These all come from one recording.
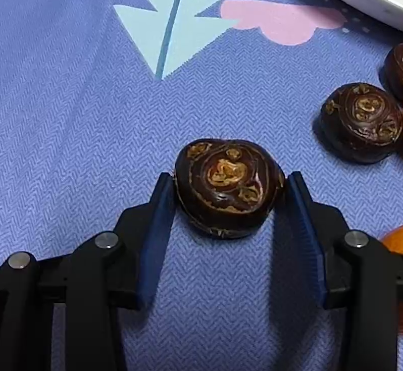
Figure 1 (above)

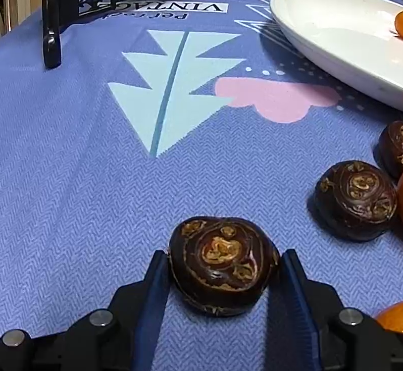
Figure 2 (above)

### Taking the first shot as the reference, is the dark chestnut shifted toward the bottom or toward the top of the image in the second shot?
Toward the bottom.

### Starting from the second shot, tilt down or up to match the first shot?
Down.

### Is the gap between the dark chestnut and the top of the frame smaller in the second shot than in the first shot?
No.

